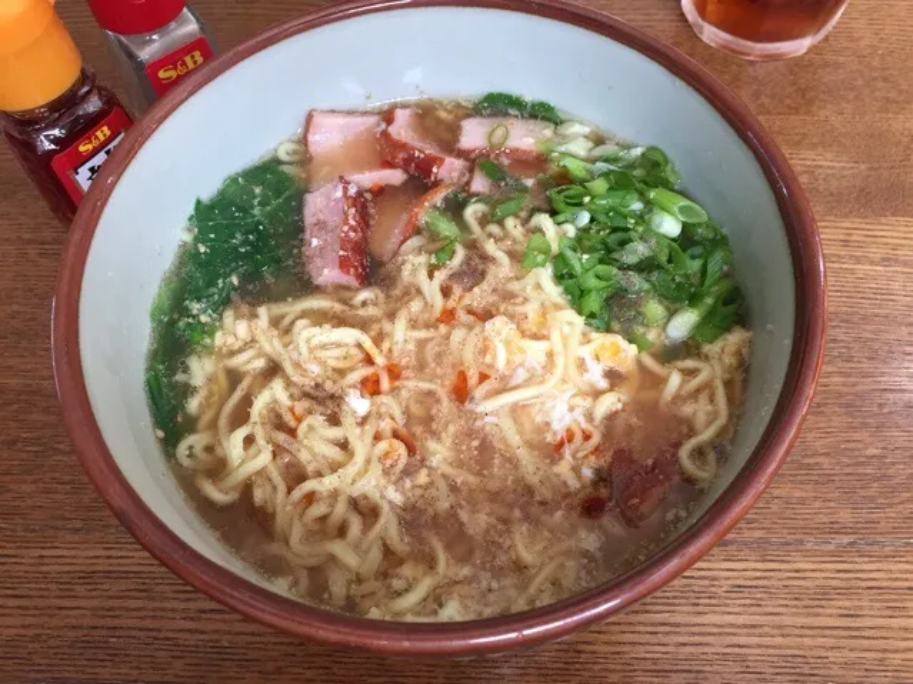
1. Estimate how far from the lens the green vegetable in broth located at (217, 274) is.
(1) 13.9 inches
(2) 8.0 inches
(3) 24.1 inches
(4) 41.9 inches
(1)
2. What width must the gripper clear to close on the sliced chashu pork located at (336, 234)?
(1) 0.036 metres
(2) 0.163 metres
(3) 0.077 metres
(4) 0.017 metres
(4)
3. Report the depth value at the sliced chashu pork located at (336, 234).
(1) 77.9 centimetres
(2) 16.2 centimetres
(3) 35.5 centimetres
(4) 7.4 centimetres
(3)
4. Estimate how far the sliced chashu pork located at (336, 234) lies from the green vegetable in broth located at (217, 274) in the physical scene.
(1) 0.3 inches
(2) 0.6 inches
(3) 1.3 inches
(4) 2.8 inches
(3)
